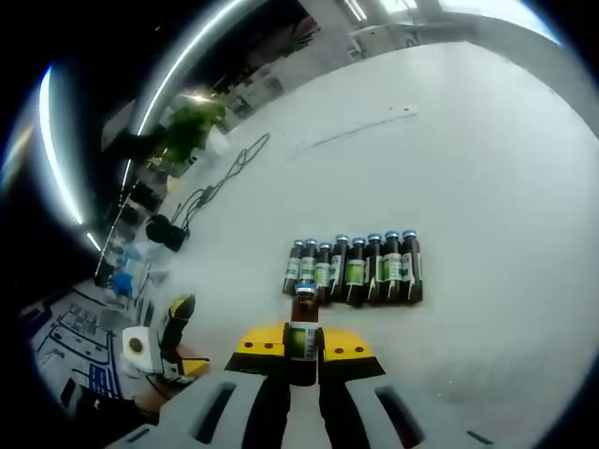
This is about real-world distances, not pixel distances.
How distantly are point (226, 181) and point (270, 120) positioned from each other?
0.976 ft

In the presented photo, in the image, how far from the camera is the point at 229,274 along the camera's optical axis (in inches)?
12.38

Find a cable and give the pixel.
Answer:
(208,195)

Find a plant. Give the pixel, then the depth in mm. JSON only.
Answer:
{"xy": [187, 126], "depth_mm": 581}

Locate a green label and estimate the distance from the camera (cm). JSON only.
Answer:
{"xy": [299, 341], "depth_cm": 10.1}

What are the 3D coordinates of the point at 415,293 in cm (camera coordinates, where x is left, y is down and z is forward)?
(-8.7, 5.2, 14.2)

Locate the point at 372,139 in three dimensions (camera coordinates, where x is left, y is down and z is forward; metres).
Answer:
(-0.102, -0.147, 0.285)

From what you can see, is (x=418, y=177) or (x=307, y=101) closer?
(x=418, y=177)

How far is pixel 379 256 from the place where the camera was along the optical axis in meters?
0.175

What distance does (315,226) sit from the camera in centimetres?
26.1

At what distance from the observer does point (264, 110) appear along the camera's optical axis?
79.0 centimetres

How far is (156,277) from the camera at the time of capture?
0.492 metres

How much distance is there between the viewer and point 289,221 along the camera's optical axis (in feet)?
0.968

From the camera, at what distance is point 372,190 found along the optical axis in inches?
9.38

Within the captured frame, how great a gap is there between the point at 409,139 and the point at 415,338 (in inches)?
10.10

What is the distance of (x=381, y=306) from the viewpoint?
0.166 metres

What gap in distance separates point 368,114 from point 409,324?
36.2 cm

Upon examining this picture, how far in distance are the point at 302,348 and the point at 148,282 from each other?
90.8cm

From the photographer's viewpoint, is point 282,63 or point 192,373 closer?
point 192,373

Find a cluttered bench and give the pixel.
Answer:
[84, 374]

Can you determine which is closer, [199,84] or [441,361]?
[441,361]
